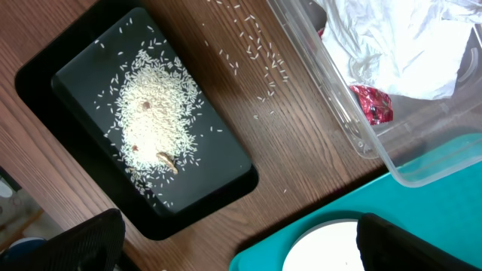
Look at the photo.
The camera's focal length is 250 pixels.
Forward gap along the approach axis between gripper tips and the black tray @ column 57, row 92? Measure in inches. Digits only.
9.5
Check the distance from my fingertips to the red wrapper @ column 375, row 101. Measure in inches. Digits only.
10.0
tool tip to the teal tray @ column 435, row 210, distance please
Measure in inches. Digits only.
14.9
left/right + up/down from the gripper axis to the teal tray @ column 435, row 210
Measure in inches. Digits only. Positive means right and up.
10.8, -6.9
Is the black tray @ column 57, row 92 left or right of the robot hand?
left
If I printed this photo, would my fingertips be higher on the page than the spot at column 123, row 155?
no
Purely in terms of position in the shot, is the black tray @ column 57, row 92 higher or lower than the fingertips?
higher
